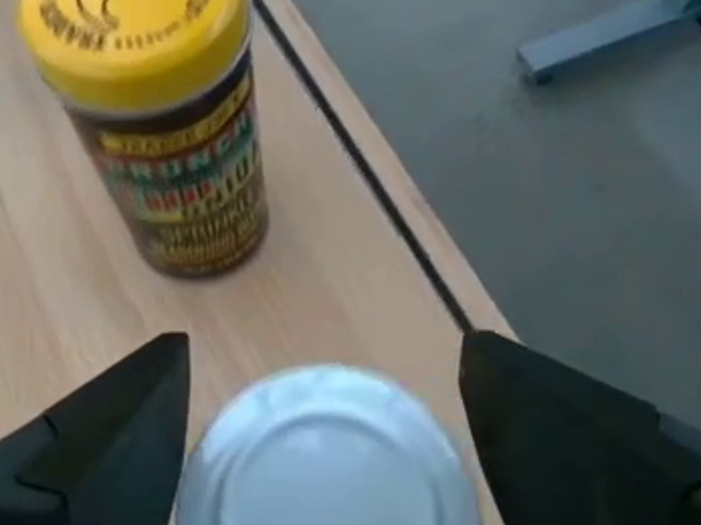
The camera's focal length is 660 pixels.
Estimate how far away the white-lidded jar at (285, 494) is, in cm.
8.1
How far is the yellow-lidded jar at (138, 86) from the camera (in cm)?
14.6
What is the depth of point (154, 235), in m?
0.193
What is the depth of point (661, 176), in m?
1.171
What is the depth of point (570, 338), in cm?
106.8
